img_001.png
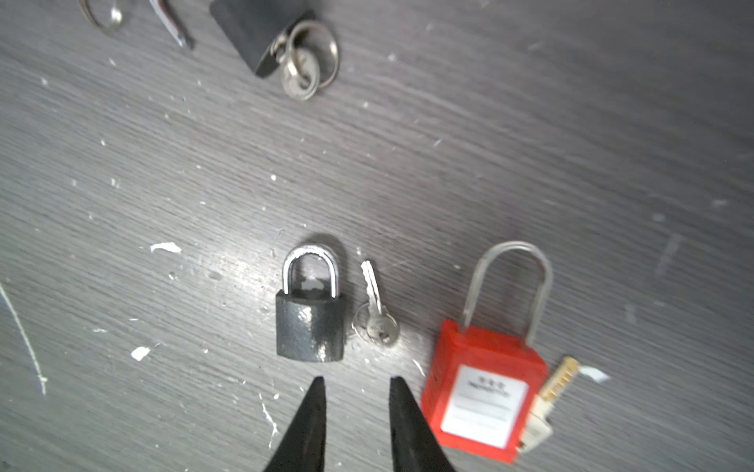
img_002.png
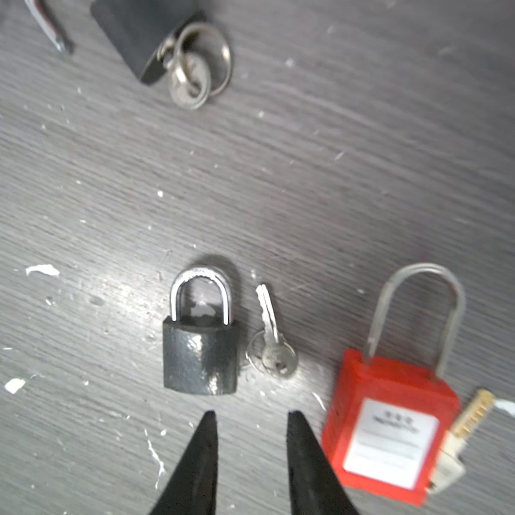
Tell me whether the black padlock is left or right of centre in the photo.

Left

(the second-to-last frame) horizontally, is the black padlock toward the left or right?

Left

